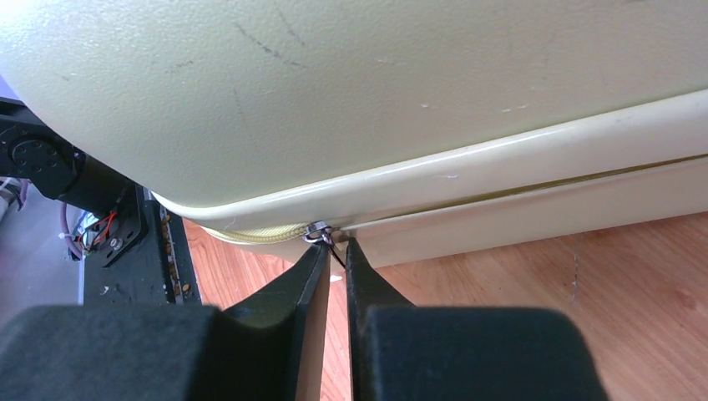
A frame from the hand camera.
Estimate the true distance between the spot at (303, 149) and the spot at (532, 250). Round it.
6 inches.
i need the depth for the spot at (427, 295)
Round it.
9 inches.
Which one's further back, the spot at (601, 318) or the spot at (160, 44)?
The spot at (601, 318).
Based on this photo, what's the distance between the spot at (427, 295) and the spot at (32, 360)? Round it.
8 inches.
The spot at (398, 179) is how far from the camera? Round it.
4 inches.
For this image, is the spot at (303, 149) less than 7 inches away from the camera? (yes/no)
Yes.
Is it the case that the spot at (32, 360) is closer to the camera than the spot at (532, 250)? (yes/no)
Yes.
